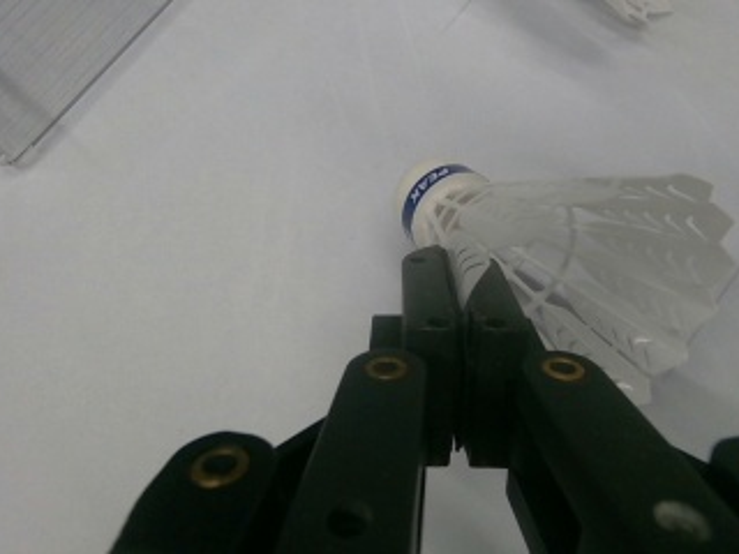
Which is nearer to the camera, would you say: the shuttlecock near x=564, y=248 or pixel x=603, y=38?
The shuttlecock near x=564, y=248

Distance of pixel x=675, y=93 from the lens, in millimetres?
144 millimetres

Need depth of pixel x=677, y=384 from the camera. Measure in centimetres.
10.9 centimetres

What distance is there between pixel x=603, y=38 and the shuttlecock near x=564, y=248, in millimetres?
91 millimetres

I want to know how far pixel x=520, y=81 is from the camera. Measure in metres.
0.161 metres

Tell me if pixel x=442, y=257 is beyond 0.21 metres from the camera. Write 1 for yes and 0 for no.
0

